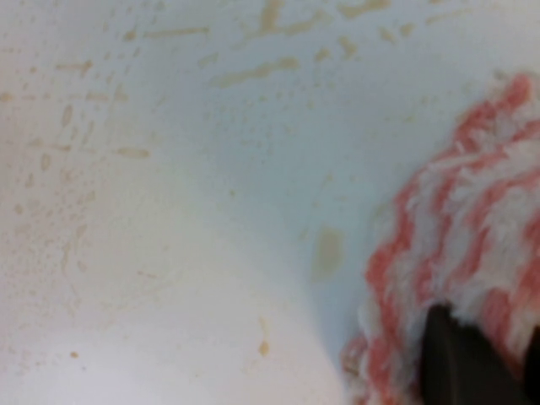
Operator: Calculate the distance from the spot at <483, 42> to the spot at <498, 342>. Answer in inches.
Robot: Looks like 2.5 inches.
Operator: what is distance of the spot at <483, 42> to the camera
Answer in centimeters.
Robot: The depth is 11.3 centimeters.
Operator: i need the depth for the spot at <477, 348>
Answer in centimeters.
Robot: It's about 9.4 centimeters away.
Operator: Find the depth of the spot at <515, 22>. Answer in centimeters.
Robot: The camera is 11.1 centimeters from the spot at <515, 22>.
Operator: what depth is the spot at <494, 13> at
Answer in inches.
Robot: Estimated at 4.4 inches.
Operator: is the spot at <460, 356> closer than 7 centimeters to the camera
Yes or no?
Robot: no
